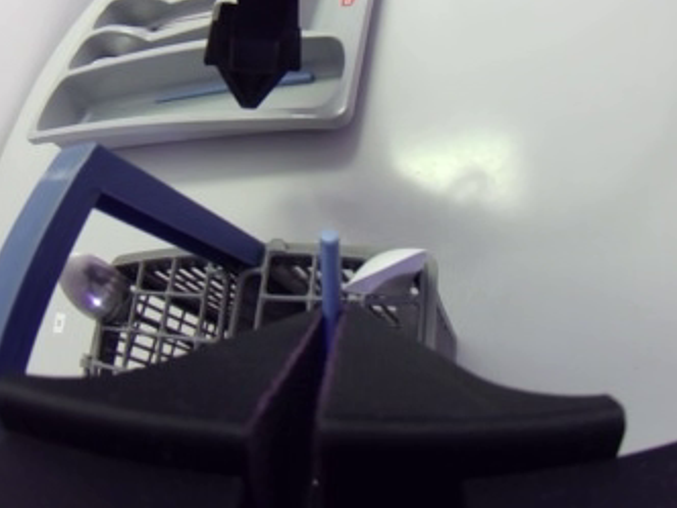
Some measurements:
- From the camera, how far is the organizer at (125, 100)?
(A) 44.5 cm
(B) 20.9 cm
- A
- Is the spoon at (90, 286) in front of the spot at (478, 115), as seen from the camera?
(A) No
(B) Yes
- B
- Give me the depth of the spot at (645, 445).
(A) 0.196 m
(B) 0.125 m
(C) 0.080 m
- A
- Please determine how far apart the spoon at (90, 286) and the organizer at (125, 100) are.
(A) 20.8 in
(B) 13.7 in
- B
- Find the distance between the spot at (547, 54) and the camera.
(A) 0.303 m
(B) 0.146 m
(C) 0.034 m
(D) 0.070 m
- A
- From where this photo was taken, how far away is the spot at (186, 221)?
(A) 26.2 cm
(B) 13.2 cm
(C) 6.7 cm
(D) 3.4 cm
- B
